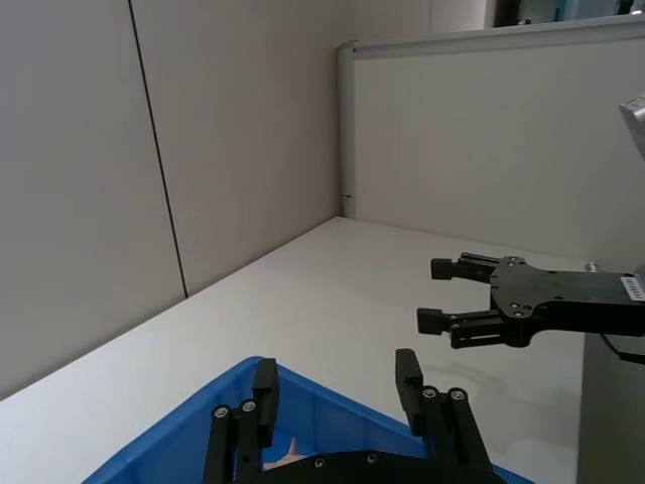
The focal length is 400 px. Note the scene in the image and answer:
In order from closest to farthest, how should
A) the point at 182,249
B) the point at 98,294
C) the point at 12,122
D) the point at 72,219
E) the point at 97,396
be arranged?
the point at 12,122 < the point at 97,396 < the point at 72,219 < the point at 98,294 < the point at 182,249

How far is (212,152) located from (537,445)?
1.717 feet

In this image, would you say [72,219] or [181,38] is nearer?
[72,219]

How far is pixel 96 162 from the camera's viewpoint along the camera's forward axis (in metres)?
0.446

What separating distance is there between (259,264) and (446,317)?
45.0cm

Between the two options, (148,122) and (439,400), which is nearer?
(439,400)

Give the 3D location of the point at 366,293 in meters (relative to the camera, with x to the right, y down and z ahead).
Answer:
(0.062, 0.085, 0.587)

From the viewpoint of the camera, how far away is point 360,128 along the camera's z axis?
2.701ft

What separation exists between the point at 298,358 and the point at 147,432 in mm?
208

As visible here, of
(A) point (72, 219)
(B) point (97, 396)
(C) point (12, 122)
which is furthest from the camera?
(A) point (72, 219)

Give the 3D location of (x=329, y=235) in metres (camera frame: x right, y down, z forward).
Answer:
(0.010, -0.001, 0.815)

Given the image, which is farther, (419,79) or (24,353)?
(419,79)

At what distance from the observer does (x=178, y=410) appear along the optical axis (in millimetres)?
285

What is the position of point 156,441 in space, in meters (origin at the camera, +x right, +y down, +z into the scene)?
(-0.112, 0.137, 0.263)

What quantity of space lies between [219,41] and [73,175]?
0.280 metres

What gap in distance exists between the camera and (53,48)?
1.292 ft

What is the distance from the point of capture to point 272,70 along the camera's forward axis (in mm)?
664

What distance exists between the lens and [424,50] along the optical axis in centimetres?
70.8

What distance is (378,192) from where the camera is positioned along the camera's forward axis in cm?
84.6

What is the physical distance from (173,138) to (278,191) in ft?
0.797

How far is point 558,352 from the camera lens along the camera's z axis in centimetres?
44.9

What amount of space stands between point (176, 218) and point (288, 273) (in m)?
0.198

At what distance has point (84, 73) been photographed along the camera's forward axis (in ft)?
1.379
